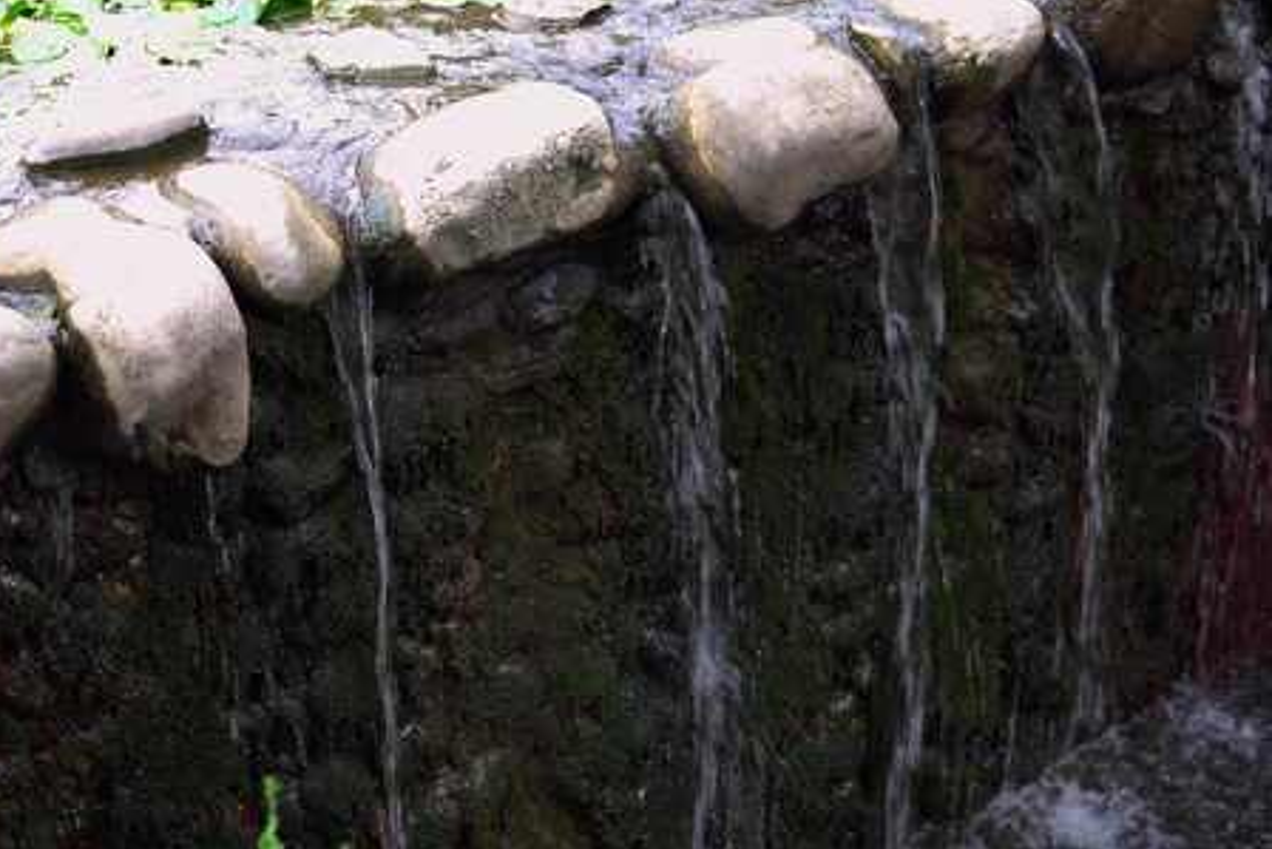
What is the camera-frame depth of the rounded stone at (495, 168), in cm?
213.5
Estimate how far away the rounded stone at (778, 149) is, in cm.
235.0
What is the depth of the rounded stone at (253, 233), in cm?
198.5
